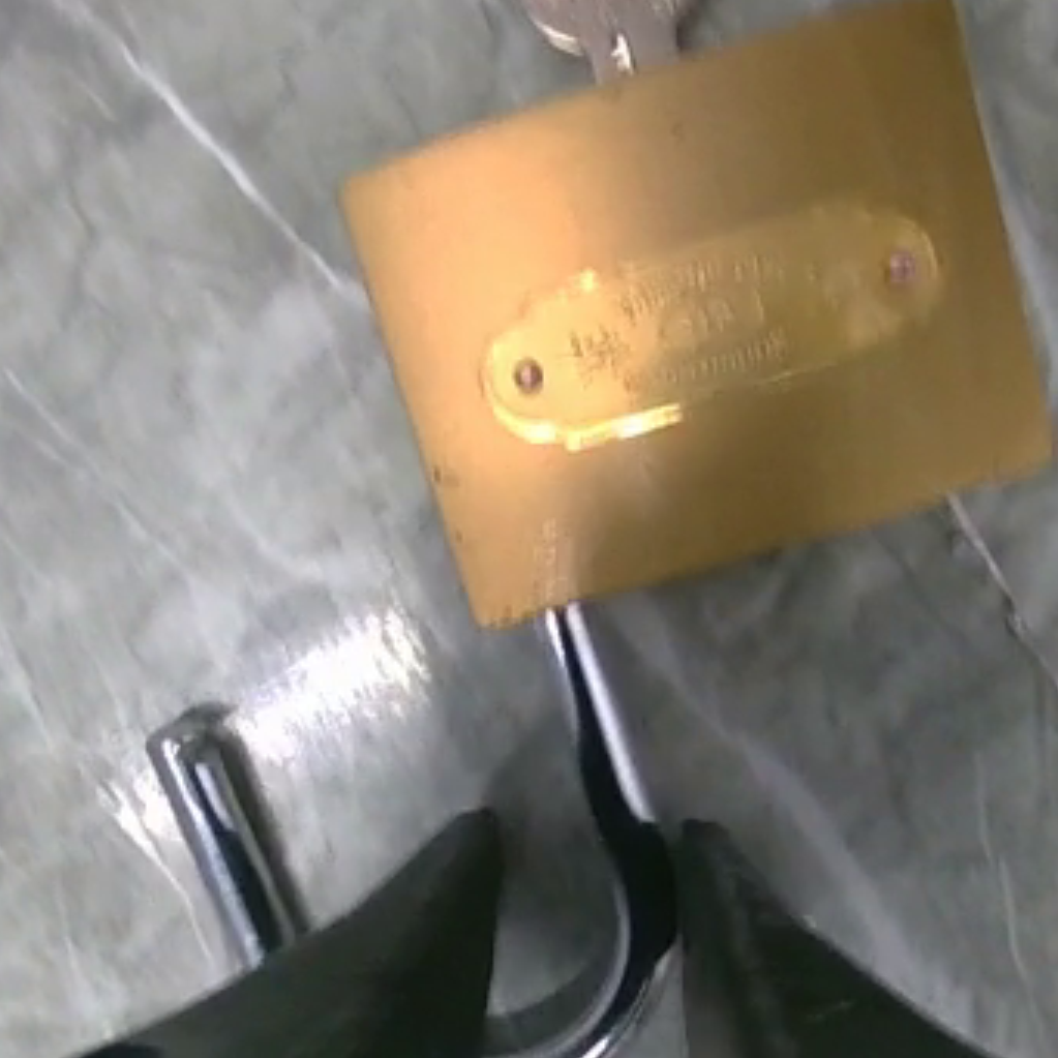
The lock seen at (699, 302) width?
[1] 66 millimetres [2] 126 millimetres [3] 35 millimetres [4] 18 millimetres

[1] 66 millimetres

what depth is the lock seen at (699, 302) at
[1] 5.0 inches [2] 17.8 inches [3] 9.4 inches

[1] 5.0 inches

